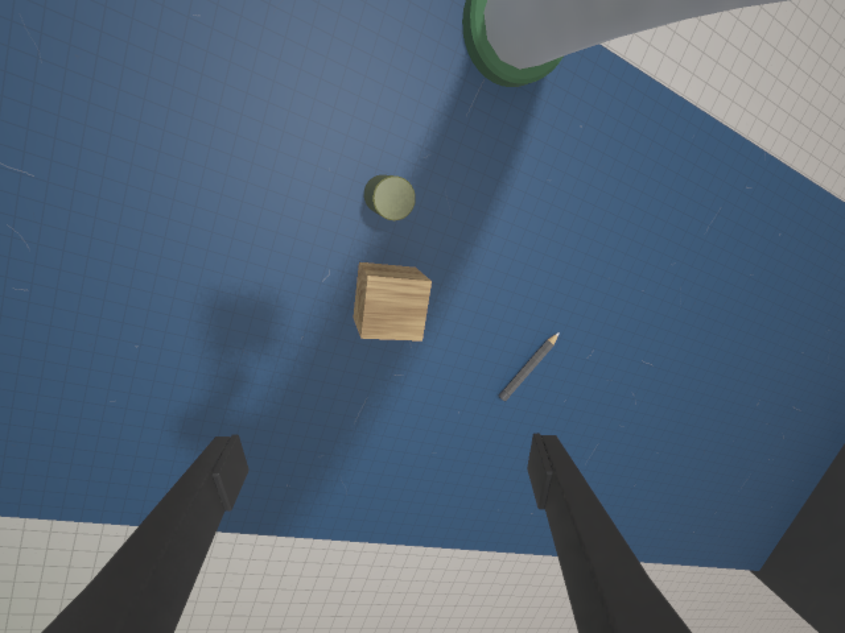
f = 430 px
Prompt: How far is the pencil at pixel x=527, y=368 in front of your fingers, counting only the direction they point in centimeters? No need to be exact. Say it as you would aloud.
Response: Twenty-eight centimetres

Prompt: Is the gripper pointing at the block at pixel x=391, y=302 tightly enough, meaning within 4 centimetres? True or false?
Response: False

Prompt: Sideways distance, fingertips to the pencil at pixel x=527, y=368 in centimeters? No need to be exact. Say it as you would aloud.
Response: Twelve centimetres to the right

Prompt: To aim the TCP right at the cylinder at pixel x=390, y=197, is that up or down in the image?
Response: Up

